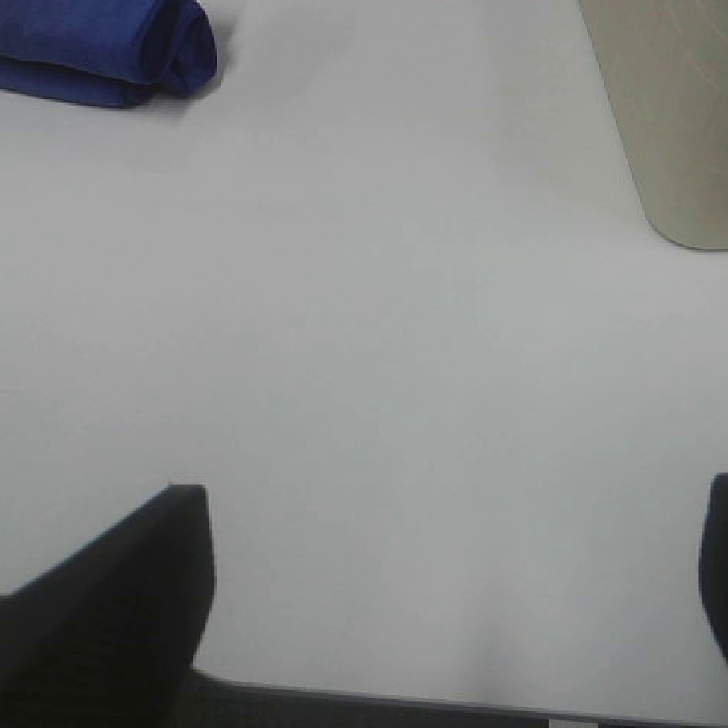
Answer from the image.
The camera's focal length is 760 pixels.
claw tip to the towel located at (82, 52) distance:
41.8 centimeters
